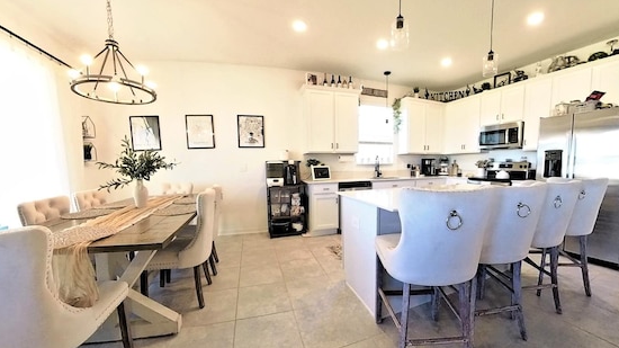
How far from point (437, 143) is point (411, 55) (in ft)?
6.69

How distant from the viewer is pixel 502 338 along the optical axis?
1.53 metres

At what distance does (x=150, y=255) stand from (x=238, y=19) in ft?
8.26

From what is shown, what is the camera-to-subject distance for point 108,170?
3.88 meters

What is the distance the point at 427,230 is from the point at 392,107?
4.18 meters

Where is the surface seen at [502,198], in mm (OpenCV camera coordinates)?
(1111, 144, 1357)

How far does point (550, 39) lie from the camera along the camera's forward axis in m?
3.07

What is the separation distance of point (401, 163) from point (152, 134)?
4.47m

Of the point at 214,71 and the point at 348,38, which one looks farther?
the point at 214,71

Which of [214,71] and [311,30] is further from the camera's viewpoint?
[214,71]

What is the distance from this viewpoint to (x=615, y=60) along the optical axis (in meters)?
2.69

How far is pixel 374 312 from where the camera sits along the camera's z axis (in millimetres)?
1773

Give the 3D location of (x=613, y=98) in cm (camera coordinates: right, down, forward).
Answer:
(352, -87, 272)

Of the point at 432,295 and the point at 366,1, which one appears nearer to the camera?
the point at 432,295

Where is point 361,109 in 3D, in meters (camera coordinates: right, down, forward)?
(1.03, -1.22, 4.75)

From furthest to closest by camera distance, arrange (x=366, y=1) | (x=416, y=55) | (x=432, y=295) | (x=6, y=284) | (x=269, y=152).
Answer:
1. (x=269, y=152)
2. (x=416, y=55)
3. (x=366, y=1)
4. (x=432, y=295)
5. (x=6, y=284)

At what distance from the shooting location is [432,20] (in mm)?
2753

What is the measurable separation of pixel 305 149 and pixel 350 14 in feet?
6.96

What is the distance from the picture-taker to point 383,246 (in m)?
1.55

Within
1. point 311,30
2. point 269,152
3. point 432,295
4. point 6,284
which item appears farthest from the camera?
point 269,152

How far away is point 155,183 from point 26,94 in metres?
1.69

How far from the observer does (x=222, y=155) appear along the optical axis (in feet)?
13.6

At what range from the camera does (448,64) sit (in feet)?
12.9
